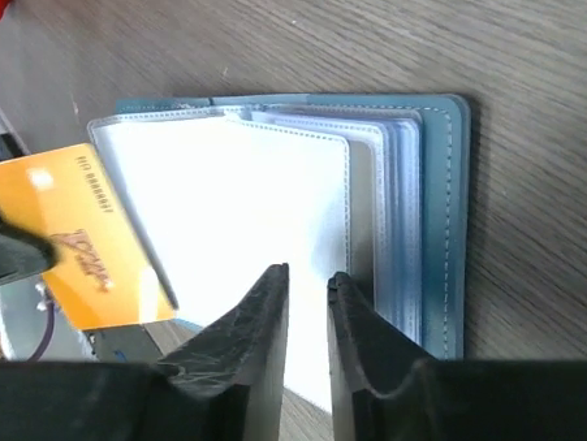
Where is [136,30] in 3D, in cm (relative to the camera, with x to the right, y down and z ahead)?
(-7.5, -9.1, 24.6)

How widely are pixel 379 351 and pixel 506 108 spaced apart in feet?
0.211

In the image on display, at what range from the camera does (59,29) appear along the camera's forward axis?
0.329m

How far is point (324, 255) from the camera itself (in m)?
0.156

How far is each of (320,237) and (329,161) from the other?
25 mm

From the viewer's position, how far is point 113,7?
259 millimetres

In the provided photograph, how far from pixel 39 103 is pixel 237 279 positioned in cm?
29.6

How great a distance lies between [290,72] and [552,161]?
90mm

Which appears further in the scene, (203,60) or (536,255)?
(203,60)

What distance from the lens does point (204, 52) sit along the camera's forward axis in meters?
0.203

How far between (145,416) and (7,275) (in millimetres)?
214

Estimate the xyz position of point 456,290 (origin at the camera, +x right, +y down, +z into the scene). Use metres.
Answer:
(0.042, 0.018, 0.129)

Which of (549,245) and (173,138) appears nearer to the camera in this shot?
(549,245)

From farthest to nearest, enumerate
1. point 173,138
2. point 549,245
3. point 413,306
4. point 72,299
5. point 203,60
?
point 72,299
point 203,60
point 173,138
point 413,306
point 549,245

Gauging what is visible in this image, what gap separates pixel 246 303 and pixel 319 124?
56mm

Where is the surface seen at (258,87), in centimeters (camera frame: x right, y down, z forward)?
(-1.2, -4.7, 18.2)

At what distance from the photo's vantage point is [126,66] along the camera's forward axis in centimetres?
26.3

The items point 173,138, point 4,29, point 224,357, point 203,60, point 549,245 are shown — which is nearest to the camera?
point 224,357

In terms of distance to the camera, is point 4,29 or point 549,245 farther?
point 4,29

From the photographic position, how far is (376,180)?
131 mm

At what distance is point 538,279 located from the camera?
116 mm

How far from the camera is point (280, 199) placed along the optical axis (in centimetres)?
16.3

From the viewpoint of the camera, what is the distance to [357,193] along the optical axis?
5.43 inches
